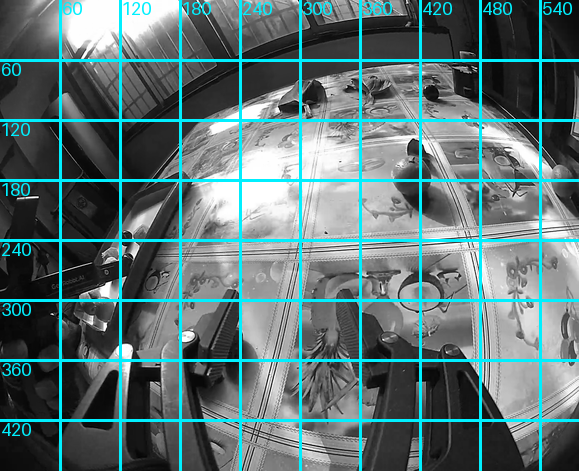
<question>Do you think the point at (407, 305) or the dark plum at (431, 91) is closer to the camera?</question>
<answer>The point at (407, 305).</answer>
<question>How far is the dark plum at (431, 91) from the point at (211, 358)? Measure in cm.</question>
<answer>Around 44.9 centimeters.</answer>
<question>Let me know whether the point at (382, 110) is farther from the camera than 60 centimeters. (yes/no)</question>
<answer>No.</answer>
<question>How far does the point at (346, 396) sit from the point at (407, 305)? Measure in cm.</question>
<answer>Around 7.2 centimeters.</answer>
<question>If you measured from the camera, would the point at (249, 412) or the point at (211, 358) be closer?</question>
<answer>The point at (211, 358).</answer>
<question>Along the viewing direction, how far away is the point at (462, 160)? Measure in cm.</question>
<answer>Around 17.7 centimeters.</answer>
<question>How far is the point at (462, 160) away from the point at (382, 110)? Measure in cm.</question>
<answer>Around 17.3 centimeters.</answer>
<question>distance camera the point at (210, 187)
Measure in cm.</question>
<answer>Around 33.3 centimeters.</answer>
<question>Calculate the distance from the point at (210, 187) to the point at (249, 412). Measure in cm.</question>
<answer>Around 31.1 centimeters.</answer>
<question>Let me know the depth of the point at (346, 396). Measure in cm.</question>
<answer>Around 10.8 centimeters.</answer>
